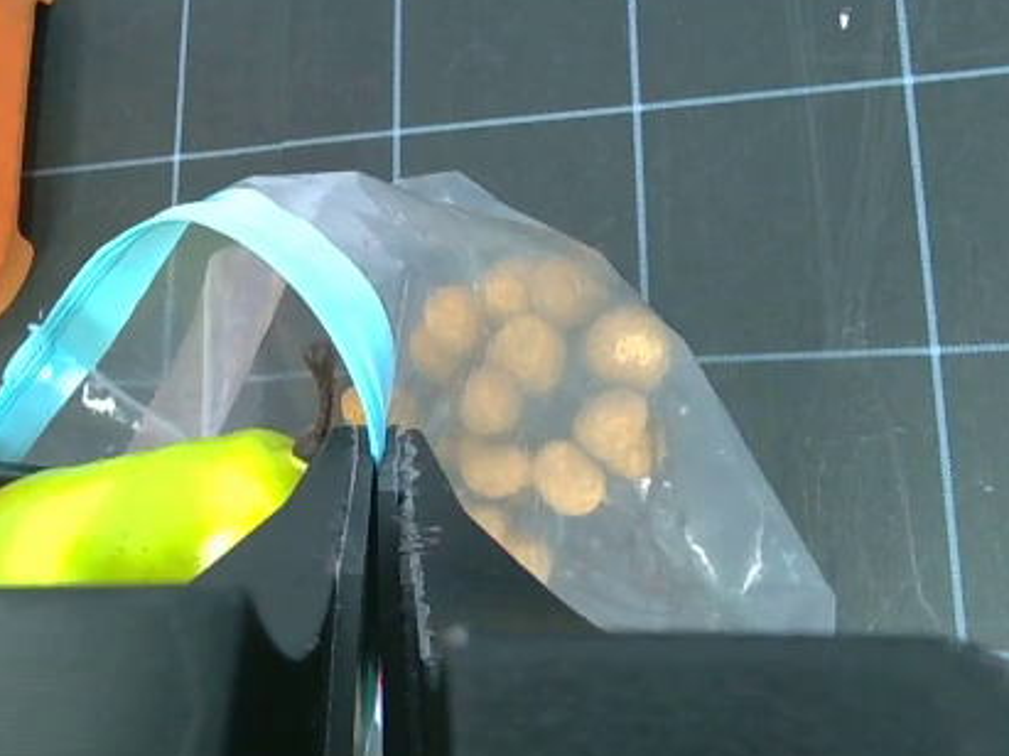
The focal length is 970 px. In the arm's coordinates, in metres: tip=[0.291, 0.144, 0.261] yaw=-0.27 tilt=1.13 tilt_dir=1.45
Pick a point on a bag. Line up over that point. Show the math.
Bag: at (367, 258)
Spot straight below the gripper: (571, 523)
Offset right in the picture ≈ 0.003 m
Offset up in the picture ≈ 0.027 m
Picture right, in the arm's axes = (cos(yaw), sin(yaw)) = (cos(-0.27), sin(-0.27)) = (0.964, -0.267)
Picture up, in the arm's axes = (-sin(yaw), cos(yaw)) = (0.267, 0.964)
Move = offset right × picture right + offset up × picture up = 0.003 × (0.964, -0.267) + 0.027 × (0.267, 0.964) = (0.010, 0.025) m
Goal = tip + move = (0.291, 0.144) + (0.010, 0.025) = (0.301, 0.169) m
Distance to move = √(0.010² + 0.025²) = 0.027 m
Lined up already (within 0.02 m)? 0.027 ≥ 0.02, so no
